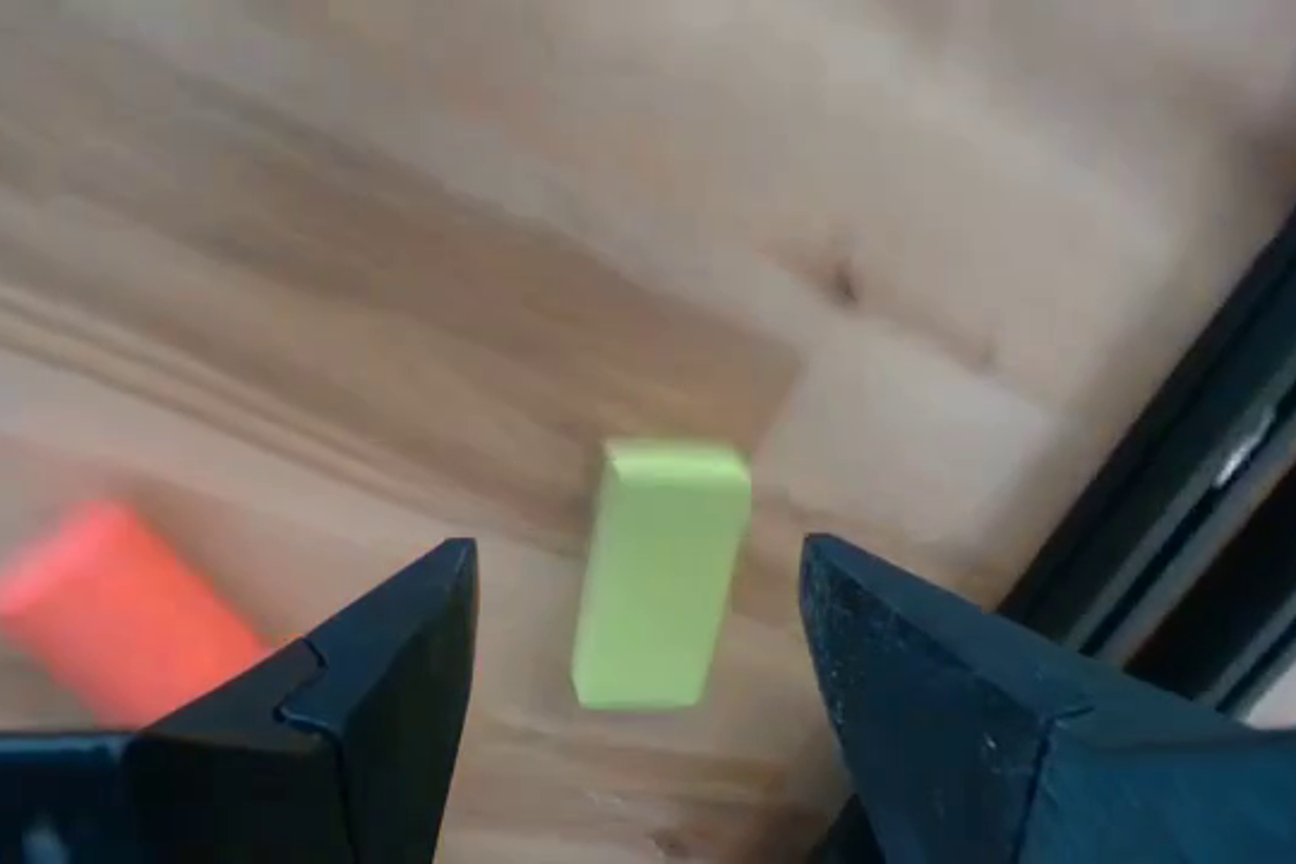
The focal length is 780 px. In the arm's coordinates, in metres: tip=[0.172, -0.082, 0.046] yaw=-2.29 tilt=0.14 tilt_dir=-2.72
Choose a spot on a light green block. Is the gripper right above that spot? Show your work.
Light green block: pixel (673, 500)
Spot straight below the gripper: (591, 410)
Error right in the image ≈ 0.015 m
Error up in the image ≈ -0.016 m
Image right, in the arm's axes = (cos(yaw), sin(yaw)) = (cos(-2.29), sin(-2.29)) = (-0.659, -0.752)
Image up, in the arm's axes = (-sin(yaw), cos(yaw)) = (0.752, -0.659)
Move = error right × image right + error up × image up = 0.015 × (-0.659, -0.752) + (-0.016) × (0.752, -0.659) = (-0.022, -0.001) m
New position = tip + move = (0.172, -0.082) + (-0.022, -0.001) = (0.150, -0.083) m
Distance to move = √((-0.022)² + (-0.001)²) = 0.022 m
Lined up (within 0.02 m)? 0.022 ≥ 0.02, so no
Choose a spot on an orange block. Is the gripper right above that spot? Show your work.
Orange block: pixel (97, 601)
Spot straight below the gripper: (591, 410)
Error right in the image ≈ -0.100 m
Error up in the image ≈ -0.030 m
Image right, in the arm's axes = (cos(yaw), sin(yaw)) = (cos(-2.29), sin(-2.29)) = (-0.659, -0.752)
Image up, in the arm's axes = (-sin(yaw), cos(yaw)) = (0.752, -0.659)
Move = error right × image right + error up × image up = -0.100 × (-0.659, -0.752) + (-0.030) × (0.752, -0.659) = (0.043, 0.095) m
New position = tip + move = (0.172, -0.082) + (0.043, 0.095) = (0.215, 0.013) m
Distance to move = √(0.043² + 0.095²) = 0.104 m
Lined up (within 0.02 m)? 0.104 ≥ 0.02, so no
